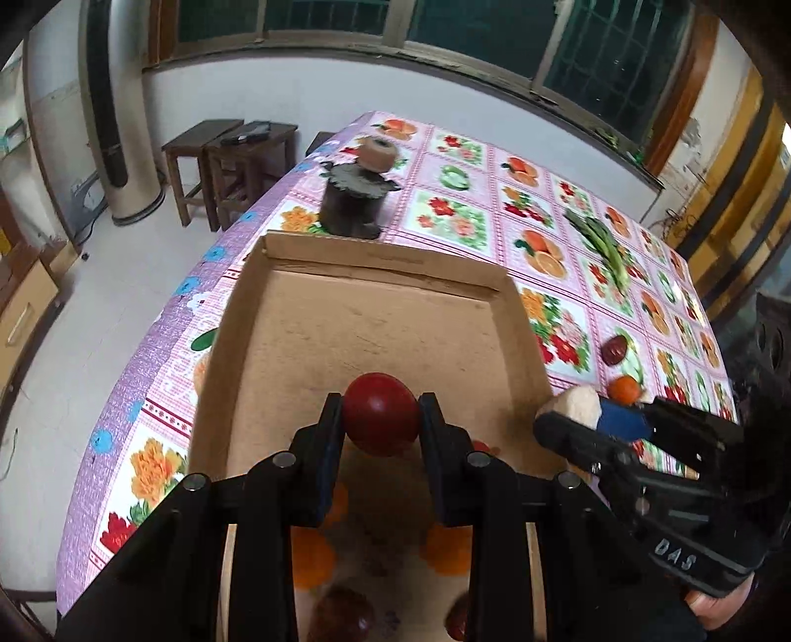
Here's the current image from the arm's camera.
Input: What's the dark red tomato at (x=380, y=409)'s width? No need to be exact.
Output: 28mm
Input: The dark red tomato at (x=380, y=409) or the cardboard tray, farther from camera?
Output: The cardboard tray
